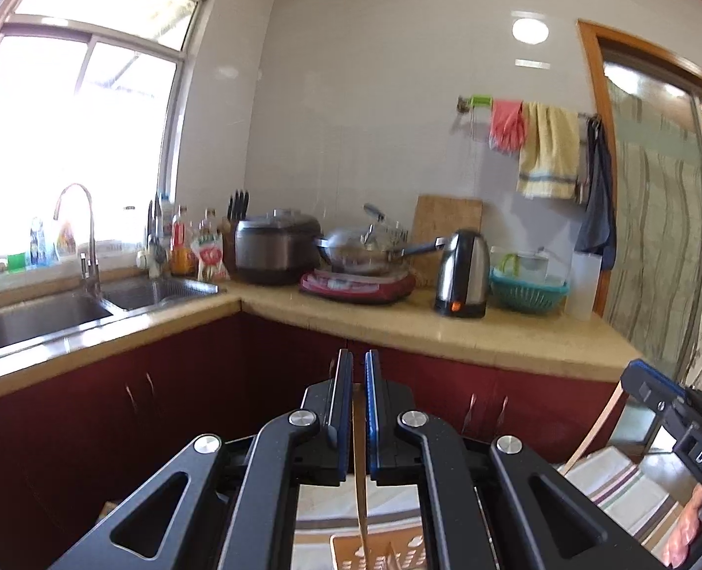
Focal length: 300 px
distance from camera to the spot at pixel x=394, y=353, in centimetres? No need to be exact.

67 cm

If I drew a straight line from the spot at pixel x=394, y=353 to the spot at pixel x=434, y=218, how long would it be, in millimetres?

626 mm

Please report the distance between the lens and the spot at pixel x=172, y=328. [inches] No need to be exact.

25 in

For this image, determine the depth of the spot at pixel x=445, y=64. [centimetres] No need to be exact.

98 cm

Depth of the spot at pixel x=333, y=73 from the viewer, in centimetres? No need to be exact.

120 cm

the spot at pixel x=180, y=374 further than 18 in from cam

yes

